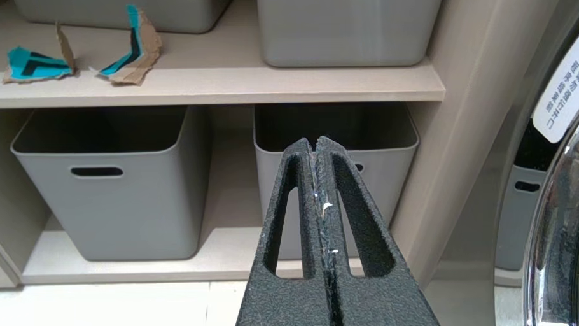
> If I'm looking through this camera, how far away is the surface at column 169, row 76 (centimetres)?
56.5 cm
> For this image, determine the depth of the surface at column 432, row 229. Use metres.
0.673 m
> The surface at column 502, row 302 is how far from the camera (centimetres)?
41.3 cm
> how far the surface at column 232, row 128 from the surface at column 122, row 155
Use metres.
0.495 m
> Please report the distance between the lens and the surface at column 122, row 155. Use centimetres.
60.6 cm
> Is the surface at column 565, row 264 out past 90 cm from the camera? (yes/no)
no
